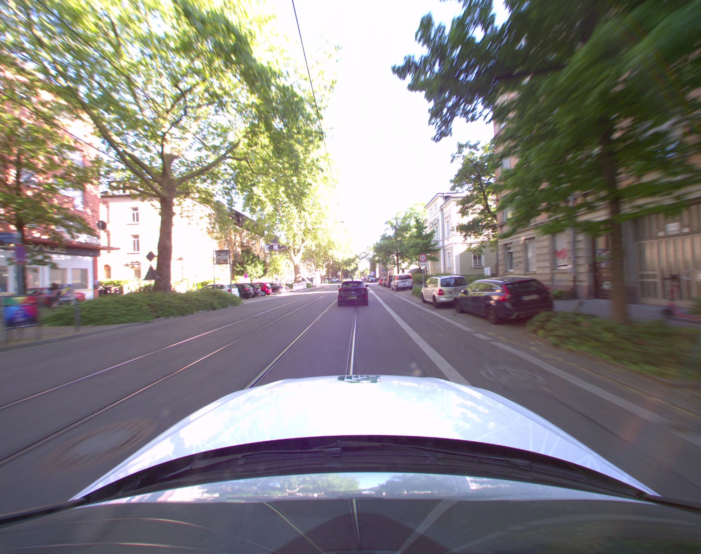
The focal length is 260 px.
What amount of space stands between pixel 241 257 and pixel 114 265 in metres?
16.8

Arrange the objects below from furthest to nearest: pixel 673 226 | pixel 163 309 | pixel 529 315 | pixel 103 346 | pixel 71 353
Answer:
1. pixel 163 309
2. pixel 673 226
3. pixel 529 315
4. pixel 103 346
5. pixel 71 353

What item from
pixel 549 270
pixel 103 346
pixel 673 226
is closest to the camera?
pixel 103 346

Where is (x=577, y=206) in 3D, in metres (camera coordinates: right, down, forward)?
(5.02, -1.54, 5.92)

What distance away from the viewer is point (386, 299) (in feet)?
59.9

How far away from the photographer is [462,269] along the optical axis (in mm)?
29214

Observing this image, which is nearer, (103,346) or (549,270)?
(103,346)

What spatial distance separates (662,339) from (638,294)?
27.7ft

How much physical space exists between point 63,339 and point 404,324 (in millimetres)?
10208

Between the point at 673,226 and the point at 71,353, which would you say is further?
the point at 673,226

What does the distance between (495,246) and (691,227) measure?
16945mm

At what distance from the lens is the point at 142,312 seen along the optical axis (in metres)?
10.8

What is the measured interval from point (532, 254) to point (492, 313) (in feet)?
34.8

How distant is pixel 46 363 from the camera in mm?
5346

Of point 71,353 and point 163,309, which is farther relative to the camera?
point 163,309

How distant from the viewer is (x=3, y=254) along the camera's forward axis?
1672 cm

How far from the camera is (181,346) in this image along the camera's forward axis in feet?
21.0

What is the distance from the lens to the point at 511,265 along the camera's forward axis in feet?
63.6

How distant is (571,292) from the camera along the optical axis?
12944 millimetres

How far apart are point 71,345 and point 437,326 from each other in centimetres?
1032

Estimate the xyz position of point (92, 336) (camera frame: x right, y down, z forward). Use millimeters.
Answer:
(-8002, 1844, 7972)

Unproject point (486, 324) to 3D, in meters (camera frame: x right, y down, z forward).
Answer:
(4.34, 1.60, 8.66)

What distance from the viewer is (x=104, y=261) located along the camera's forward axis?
33871 millimetres
